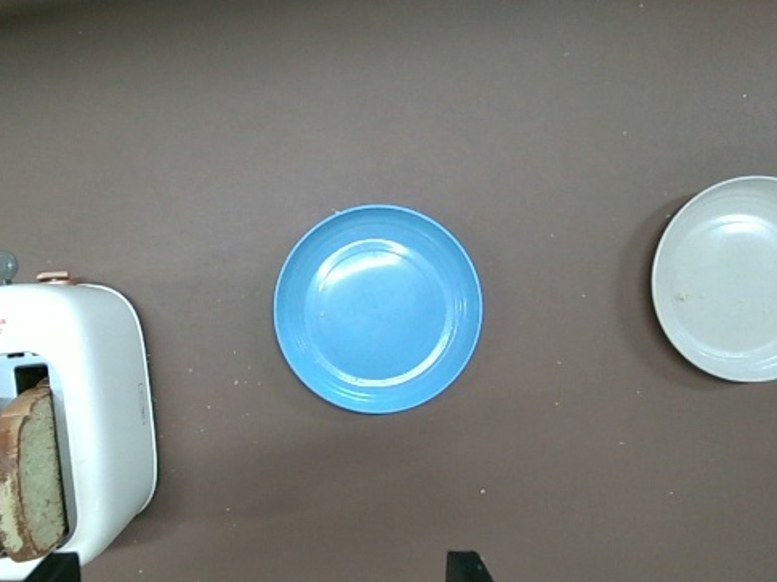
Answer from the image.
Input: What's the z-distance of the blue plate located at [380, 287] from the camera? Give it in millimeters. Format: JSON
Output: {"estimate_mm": 606}
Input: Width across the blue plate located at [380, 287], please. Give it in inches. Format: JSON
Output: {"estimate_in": 7.8}
